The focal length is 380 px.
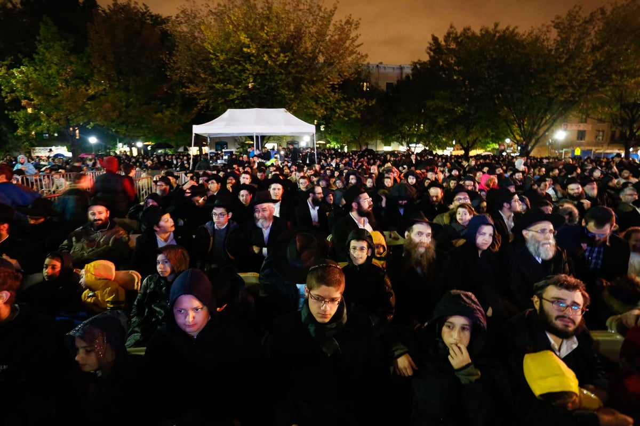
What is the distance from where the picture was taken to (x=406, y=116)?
1645 inches

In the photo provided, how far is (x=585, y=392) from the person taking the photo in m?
2.26

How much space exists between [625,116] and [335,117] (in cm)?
3107

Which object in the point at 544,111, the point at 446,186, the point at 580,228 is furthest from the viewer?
the point at 544,111

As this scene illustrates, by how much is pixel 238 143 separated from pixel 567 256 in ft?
102

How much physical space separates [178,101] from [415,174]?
24860mm

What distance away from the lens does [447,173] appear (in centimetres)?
1431

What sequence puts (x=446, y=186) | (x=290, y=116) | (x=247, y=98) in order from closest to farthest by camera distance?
(x=446, y=186)
(x=290, y=116)
(x=247, y=98)

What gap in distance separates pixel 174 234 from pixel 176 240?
11 cm

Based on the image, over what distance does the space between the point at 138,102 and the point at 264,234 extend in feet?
91.7

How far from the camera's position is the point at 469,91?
31203 millimetres

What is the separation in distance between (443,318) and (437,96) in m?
33.6

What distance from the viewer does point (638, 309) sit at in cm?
301

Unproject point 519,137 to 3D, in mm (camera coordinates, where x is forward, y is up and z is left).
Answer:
(35688, 7120, -18711)

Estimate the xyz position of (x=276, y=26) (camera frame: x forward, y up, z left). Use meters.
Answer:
(22.34, 10.93, 2.58)

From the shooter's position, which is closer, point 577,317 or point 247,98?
point 577,317

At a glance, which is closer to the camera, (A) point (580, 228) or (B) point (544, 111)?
(A) point (580, 228)

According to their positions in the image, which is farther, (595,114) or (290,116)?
(595,114)

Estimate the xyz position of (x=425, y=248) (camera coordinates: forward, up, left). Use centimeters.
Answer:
(402, -37, -111)

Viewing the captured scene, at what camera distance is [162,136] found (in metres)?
31.7

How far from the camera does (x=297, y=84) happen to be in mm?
24266

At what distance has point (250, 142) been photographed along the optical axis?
25.8 m

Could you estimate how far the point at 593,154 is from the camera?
56.4 meters
